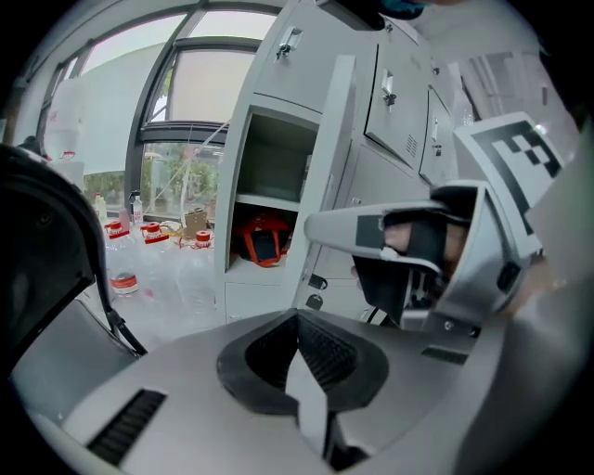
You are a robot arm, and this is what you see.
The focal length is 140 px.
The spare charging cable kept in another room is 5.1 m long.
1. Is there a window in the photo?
Yes, there are large windows with dark frames on the left.
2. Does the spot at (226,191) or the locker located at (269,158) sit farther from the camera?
the locker located at (269,158)
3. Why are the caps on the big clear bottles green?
The caps on those bottles are actually red, not green.
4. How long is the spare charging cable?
5.1 m
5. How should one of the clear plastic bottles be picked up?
Grip it gently so it doesn't get crushed.
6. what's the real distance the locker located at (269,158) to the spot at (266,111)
34.7 centimeters
